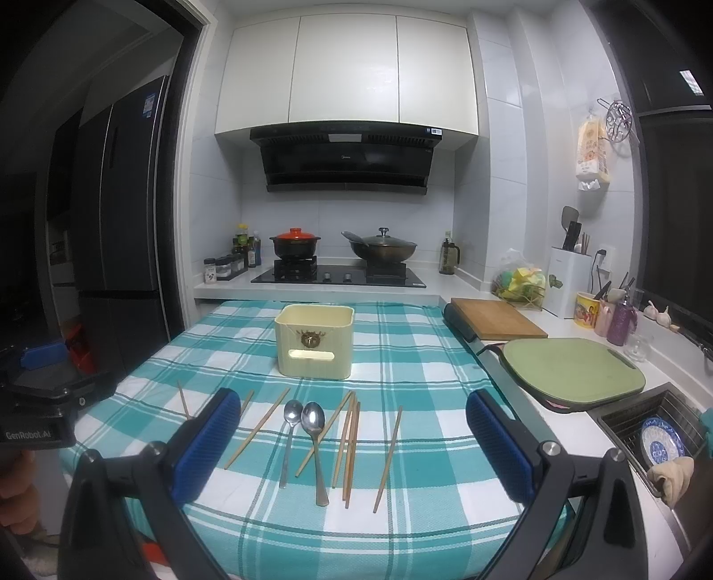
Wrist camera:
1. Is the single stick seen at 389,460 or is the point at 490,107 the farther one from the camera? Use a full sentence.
For the single stick seen at 389,460 versus the point at 490,107, the deeper object is the point at 490,107.
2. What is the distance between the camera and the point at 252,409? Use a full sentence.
Measured from the camera, the point at 252,409 is 45.9 cm away.
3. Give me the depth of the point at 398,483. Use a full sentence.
Looking through the camera, the point at 398,483 is about 31.8 cm away.
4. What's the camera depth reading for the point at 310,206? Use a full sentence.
The point at 310,206 lies at roughly 148.6 cm from the camera.
